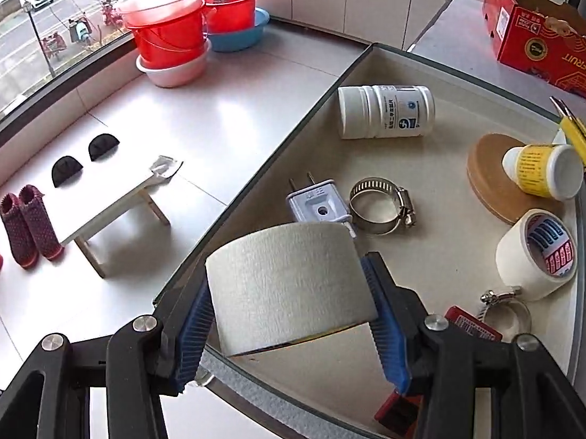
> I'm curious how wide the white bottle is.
Around 1.5 inches across.
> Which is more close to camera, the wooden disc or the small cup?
Going with the small cup.
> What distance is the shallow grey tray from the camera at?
About 10.5 inches.
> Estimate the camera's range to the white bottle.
Approximately 8.4 inches.
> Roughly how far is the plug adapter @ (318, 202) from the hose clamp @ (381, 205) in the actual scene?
About 1.8 inches apart.
